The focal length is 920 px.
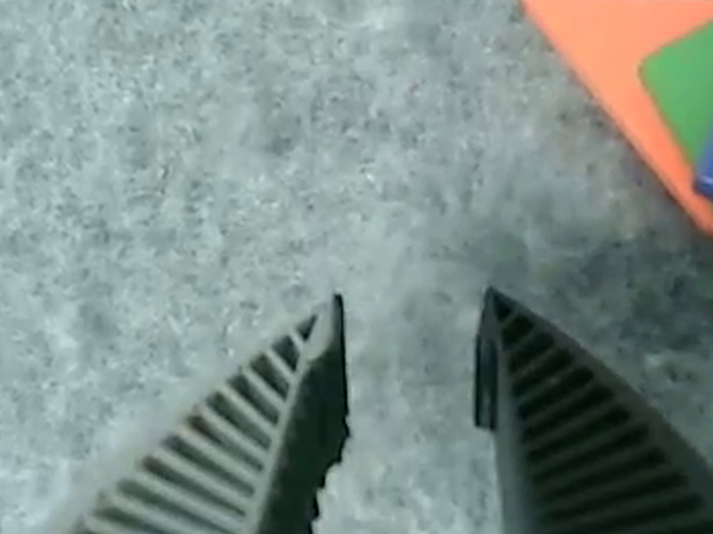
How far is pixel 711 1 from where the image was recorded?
0.437 feet

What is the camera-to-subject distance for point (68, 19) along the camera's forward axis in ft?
0.623

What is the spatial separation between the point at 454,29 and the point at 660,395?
71mm

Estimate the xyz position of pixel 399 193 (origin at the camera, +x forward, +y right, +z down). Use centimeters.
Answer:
(16.0, 0.7, -1.3)

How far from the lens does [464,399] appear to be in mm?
152

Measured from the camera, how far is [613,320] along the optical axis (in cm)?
14.4

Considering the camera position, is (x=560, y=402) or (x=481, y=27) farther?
(x=481, y=27)

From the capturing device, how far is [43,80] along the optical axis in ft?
0.627

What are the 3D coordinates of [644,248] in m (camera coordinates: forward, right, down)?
(0.143, 0.046, -0.003)

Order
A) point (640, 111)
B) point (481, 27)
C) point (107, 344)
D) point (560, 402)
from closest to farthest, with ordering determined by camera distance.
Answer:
point (560, 402) → point (640, 111) → point (481, 27) → point (107, 344)

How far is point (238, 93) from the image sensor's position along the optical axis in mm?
174

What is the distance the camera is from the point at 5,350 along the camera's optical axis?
0.619 ft

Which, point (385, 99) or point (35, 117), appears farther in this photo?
point (35, 117)

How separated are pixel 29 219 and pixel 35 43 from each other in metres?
0.036

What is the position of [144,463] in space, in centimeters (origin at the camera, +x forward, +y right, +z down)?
(10.0, -2.2, 2.0)

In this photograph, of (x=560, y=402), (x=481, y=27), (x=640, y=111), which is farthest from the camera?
(x=481, y=27)

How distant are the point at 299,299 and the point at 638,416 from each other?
0.082 metres

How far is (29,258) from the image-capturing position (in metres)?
0.189

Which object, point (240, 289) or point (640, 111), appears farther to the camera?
point (240, 289)

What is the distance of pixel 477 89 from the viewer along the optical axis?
156 mm

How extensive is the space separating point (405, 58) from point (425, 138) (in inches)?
0.60

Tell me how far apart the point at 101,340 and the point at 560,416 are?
0.359 feet

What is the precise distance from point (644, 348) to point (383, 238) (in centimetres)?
4.8
